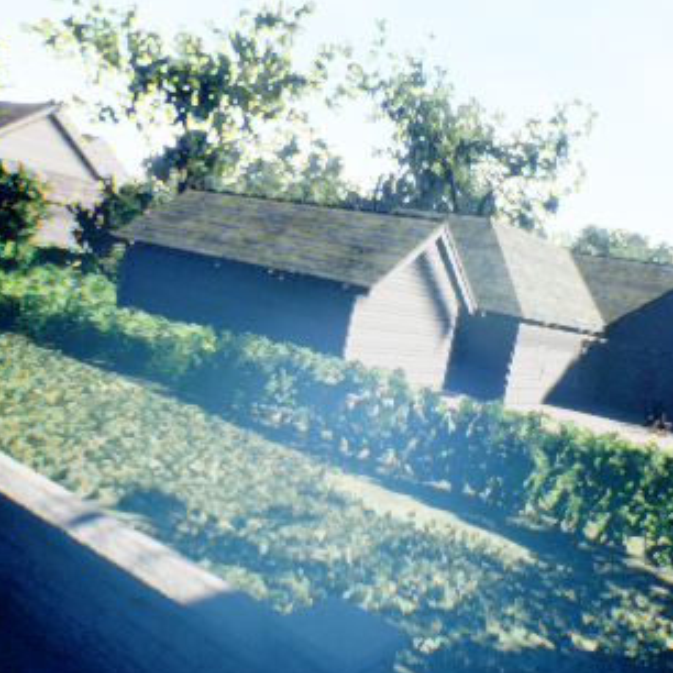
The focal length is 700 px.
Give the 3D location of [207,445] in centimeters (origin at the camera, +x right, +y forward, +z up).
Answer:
(-196, 1150, -171)

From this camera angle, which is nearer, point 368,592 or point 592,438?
point 368,592

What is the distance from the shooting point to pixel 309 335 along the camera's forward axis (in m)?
19.6

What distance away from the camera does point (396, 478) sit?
1314cm

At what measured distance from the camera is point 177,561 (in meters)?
3.97

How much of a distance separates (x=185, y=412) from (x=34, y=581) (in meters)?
9.89

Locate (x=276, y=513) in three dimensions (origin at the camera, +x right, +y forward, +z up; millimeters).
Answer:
(-681, 8667, -2128)

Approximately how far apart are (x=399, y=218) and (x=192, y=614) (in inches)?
711

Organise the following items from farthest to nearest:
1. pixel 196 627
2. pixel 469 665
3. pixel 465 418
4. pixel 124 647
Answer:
1. pixel 465 418
2. pixel 469 665
3. pixel 124 647
4. pixel 196 627

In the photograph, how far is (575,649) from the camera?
6570 mm

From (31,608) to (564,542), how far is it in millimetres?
8646

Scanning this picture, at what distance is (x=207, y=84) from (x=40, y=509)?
111 ft

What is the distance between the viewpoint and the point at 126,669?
3.98 meters

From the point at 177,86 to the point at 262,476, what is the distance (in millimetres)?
31344

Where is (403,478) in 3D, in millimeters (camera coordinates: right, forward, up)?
(1320, 13269, -2677)

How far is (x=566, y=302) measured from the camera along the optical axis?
3185 centimetres

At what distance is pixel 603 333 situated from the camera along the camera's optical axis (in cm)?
3280

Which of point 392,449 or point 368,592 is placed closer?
point 368,592

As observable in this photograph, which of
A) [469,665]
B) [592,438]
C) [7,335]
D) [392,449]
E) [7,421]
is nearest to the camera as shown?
[469,665]

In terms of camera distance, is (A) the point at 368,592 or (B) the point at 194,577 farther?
(A) the point at 368,592

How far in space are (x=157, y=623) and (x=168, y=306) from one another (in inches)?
799

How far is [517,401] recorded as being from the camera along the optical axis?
89.9ft

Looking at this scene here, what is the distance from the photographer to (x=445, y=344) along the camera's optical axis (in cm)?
2239
